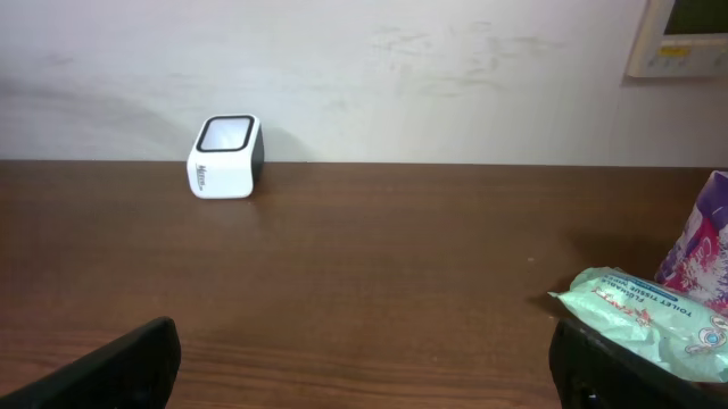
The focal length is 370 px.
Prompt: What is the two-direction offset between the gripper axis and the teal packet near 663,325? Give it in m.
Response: Right 0.23 m / down 0.13 m

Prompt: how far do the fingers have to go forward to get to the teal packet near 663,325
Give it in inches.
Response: Around 6 in

